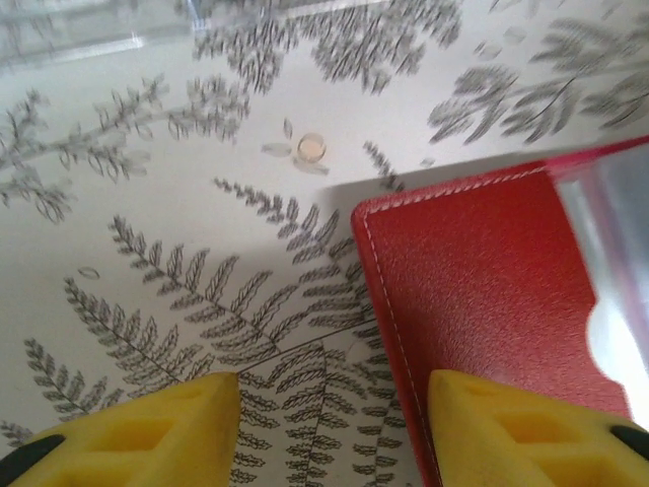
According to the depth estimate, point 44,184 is 0.10 metres from the camera.
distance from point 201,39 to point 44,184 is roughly 0.06 metres
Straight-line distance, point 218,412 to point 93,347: 0.05 metres.
